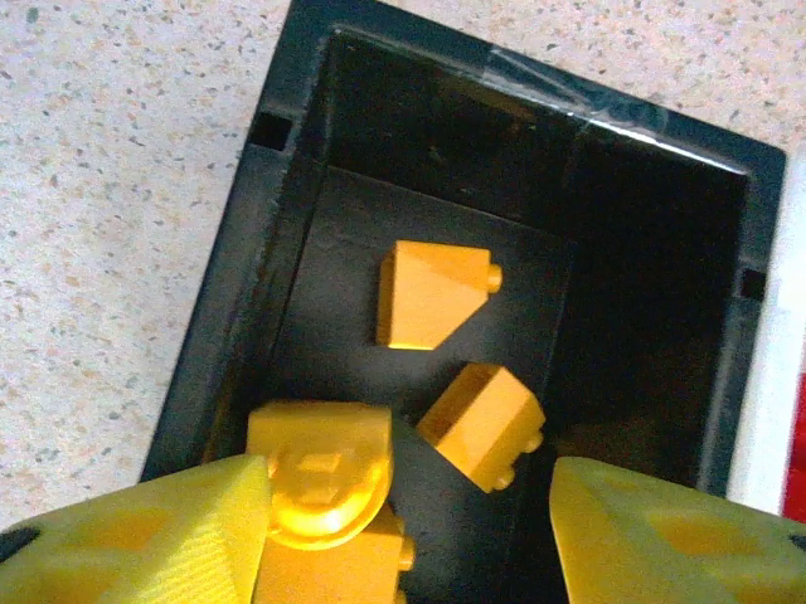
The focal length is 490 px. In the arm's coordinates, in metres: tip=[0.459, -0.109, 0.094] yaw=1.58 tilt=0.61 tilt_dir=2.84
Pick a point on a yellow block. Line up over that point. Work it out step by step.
Yellow block: at (485, 420)
Spot straight below the gripper: (389, 456)
Error right in the picture ≈ 0.032 m
Error up in the picture ≈ 0.005 m
Picture right, in the arm's axes = (cos(yaw), sin(yaw)) = (cos(1.58), sin(1.58)) = (-0.009, 1.000)
Picture up, in the arm's axes = (-sin(yaw), cos(yaw)) = (-1.000, -0.009)
Move = error right × picture right + error up × picture up = 0.032 × (-0.009, 1.000) + 0.005 × (-1.000, -0.009) = (-0.005, 0.032) m
New position = tip + move = (0.459, -0.109) + (-0.005, 0.032) = (0.454, -0.077) m
Length of the move = √((-0.005)² + 0.032²) = 0.032 m
Lined up before moving (within 0.02 m)? 0.032 ≥ 0.02, so no
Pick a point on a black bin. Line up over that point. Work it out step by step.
Black bin: at (622, 213)
Spot straight below the gripper: (389, 456)
Error right in the picture ≈ 0.073 m
Error up in the picture ≈ 0.067 m
Picture right, in the arm's axes = (cos(yaw), sin(yaw)) = (cos(1.58), sin(1.58)) = (-0.009, 1.000)
Picture up, in the arm's axes = (-sin(yaw), cos(yaw)) = (-1.000, -0.009)
Move = error right × picture right + error up × picture up = 0.073 × (-0.009, 1.000) + 0.067 × (-1.000, -0.009) = (-0.068, 0.072) m
New position = tip + move = (0.459, -0.109) + (-0.068, 0.072) = (0.391, -0.037) m
Length of the move = √((-0.068)² + 0.072²) = 0.099 m
Lined up before moving (within 0.02 m)? 0.099 ≥ 0.02, so no
